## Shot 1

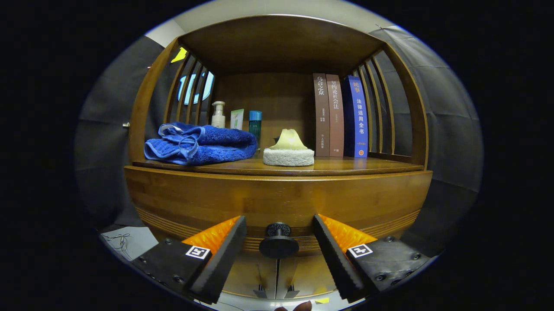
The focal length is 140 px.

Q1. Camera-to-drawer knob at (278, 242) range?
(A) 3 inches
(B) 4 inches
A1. (B)

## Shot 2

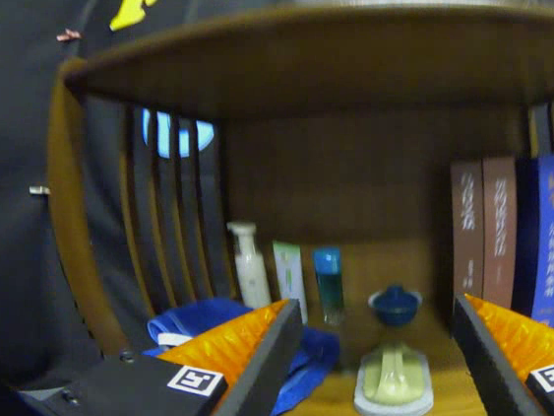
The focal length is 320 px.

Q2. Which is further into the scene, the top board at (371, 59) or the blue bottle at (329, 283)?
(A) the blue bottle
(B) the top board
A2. (A)

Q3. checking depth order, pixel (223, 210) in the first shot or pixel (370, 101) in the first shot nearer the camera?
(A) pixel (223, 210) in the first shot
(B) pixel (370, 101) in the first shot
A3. (A)

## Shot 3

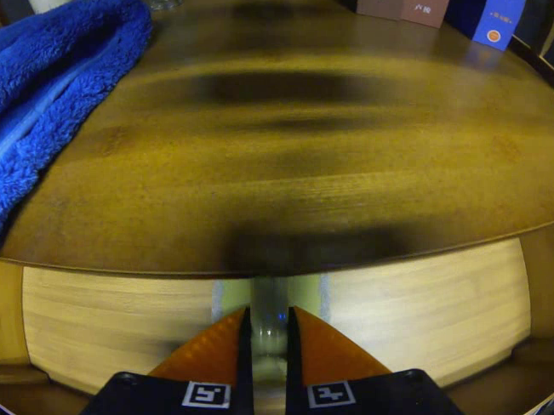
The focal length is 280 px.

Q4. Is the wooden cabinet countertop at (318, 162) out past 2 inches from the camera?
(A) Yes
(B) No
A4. (A)

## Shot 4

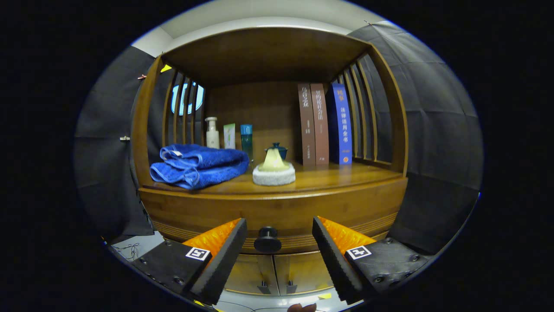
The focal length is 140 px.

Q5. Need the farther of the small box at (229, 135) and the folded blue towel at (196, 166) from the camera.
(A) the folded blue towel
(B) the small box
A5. (B)

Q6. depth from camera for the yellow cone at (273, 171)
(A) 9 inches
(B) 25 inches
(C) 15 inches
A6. (A)

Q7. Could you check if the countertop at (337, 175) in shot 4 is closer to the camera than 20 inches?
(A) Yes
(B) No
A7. (A)

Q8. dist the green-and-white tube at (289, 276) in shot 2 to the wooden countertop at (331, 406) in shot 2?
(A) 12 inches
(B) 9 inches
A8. (B)

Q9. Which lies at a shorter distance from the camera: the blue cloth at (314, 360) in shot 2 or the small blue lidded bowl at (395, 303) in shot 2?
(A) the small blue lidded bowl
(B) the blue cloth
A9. (B)

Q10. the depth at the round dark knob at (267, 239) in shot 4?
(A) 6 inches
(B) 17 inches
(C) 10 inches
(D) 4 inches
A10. (A)

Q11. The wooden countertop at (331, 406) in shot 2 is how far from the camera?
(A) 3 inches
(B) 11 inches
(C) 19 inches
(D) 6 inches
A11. (B)

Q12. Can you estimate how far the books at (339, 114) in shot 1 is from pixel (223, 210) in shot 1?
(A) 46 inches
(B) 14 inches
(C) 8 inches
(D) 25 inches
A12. (B)

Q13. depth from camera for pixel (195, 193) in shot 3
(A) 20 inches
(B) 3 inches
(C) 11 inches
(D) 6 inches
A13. (B)

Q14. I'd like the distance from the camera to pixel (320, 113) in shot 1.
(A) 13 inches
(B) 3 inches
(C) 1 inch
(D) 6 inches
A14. (A)

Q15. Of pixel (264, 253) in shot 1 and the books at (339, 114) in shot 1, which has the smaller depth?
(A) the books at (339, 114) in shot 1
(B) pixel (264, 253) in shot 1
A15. (B)

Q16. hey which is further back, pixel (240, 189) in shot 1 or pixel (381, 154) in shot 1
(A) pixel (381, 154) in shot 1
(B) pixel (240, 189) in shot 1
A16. (A)

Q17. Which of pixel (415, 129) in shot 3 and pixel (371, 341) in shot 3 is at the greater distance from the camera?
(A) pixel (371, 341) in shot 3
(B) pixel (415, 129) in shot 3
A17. (A)

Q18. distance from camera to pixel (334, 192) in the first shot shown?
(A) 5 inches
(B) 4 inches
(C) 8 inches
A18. (A)

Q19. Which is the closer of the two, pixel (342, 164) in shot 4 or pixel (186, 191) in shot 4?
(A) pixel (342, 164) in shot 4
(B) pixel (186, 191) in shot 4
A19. (B)

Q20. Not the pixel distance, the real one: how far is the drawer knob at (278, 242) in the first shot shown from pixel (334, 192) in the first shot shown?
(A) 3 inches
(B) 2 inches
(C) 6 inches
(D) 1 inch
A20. (A)

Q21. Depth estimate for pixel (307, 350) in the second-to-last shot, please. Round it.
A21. 4 inches

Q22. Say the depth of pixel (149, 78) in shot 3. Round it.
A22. 5 inches

